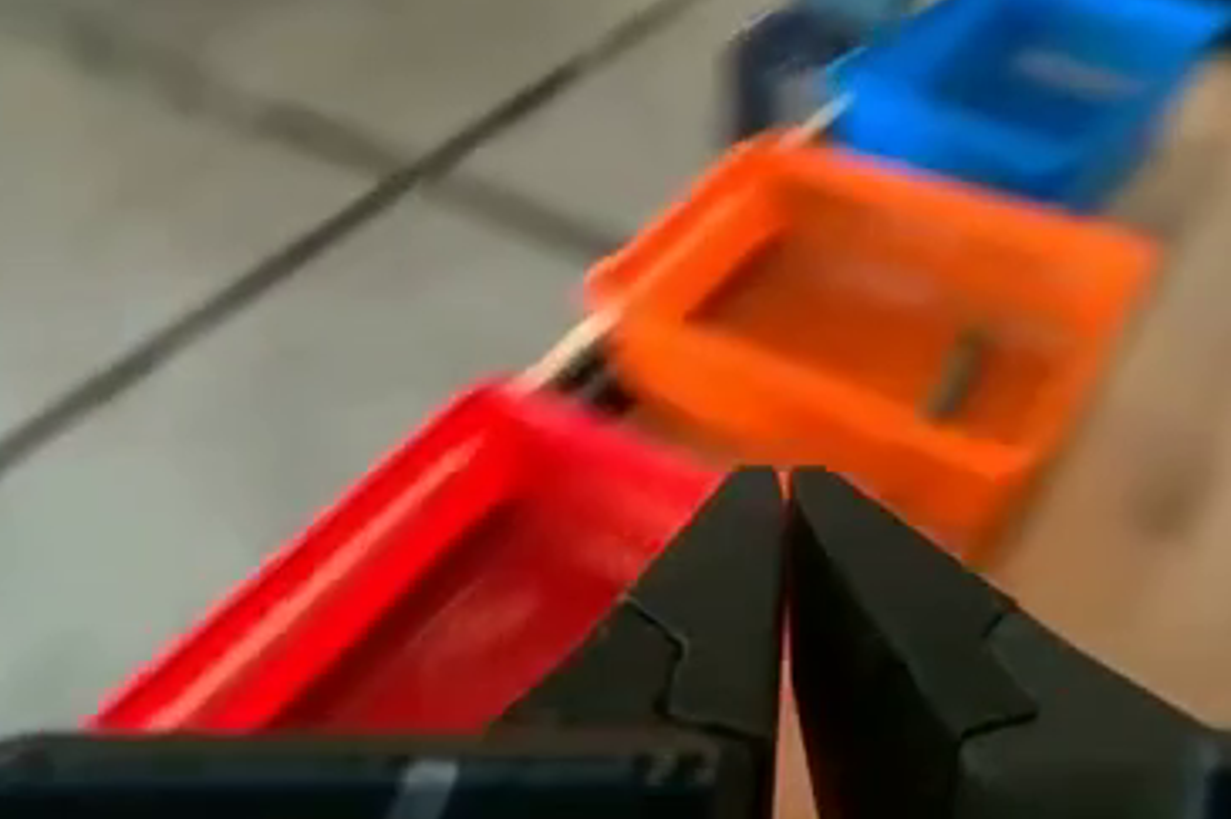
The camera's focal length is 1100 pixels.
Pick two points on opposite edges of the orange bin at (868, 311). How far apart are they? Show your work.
Actual span ≈ 15.2 cm
Opposite edges: (651, 226), (1080, 408)
Apparent span = √((1080 - 651)² + (408 - 226)²) = 466 px
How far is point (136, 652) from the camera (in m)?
1.33
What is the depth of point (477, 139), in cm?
220.2
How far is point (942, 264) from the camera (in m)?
0.40
